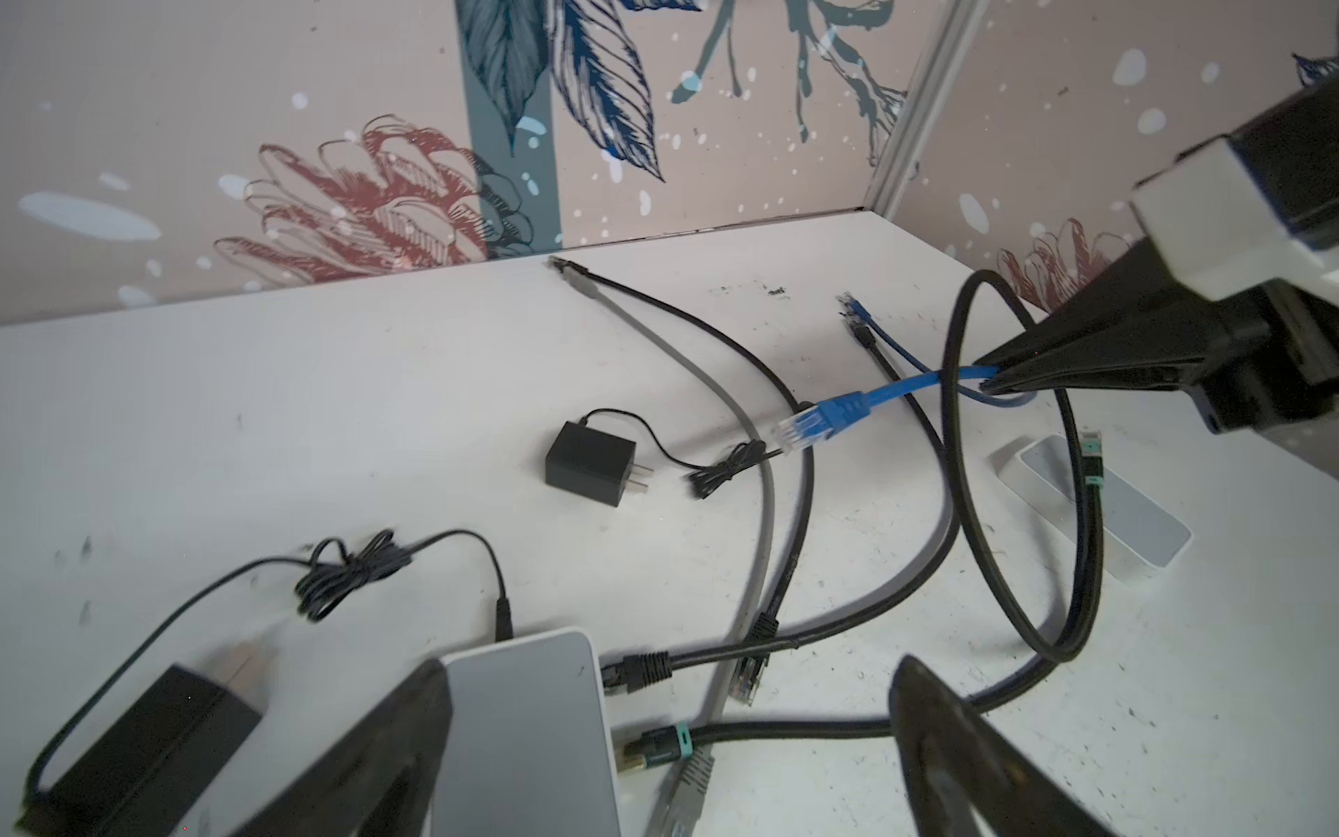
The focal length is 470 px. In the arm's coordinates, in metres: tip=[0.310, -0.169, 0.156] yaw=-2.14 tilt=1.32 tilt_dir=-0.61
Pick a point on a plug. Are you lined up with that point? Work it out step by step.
Plug: at (588, 463)
Spot straight below the gripper: (615, 823)
Gap right in the picture: about -0.028 m
Gap up in the picture: about 0.159 m
Picture right, in the arm's axes = (cos(yaw), sin(yaw)) = (cos(-2.14), sin(-2.14)) = (-0.539, -0.842)
Picture up, in the arm's axes = (-sin(yaw), cos(yaw)) = (0.842, -0.539)
Move = gap right * picture right + gap up * picture up = -0.028 * (-0.539, -0.842) + 0.159 * (0.842, -0.539) = (0.149, -0.062) m
New position = tip + move = (0.310, -0.169) + (0.149, -0.062) = (0.459, -0.231) m
Length of the move = sqrt(0.149^2 + (-0.062)^2) = 0.161 m
Lined up (within 0.02 m)? 0.161 >= 0.02, so no
